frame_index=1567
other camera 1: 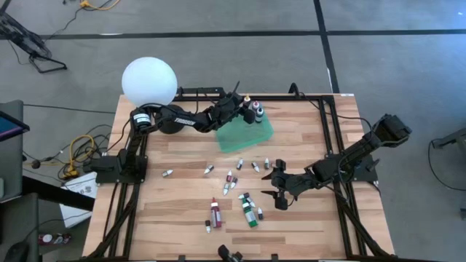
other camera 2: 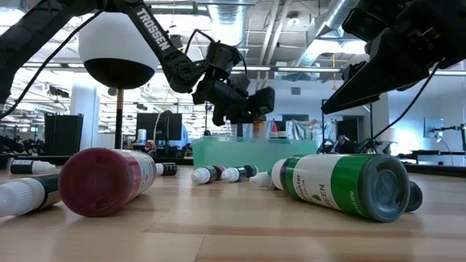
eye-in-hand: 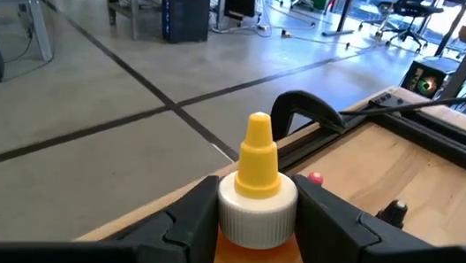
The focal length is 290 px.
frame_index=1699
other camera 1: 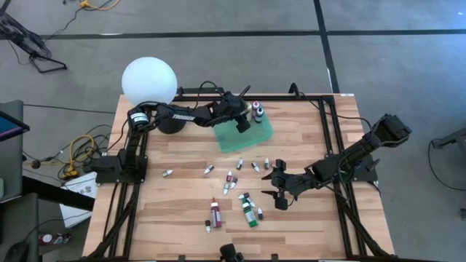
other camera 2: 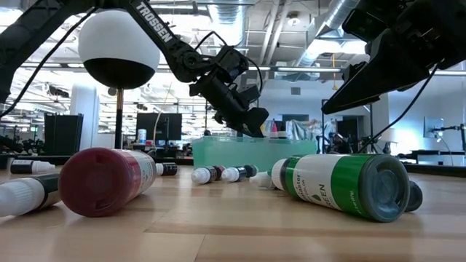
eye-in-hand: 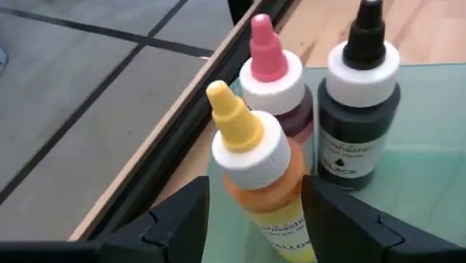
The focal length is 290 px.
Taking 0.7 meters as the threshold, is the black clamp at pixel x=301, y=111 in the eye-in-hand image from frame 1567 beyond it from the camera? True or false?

False

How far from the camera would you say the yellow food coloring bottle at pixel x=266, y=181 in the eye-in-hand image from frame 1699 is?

I'd say 0.10 meters.

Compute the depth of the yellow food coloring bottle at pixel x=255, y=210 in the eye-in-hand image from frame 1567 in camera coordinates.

Estimated at 0.09 meters.

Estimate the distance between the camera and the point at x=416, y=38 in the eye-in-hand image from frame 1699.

Approximately 0.23 meters.

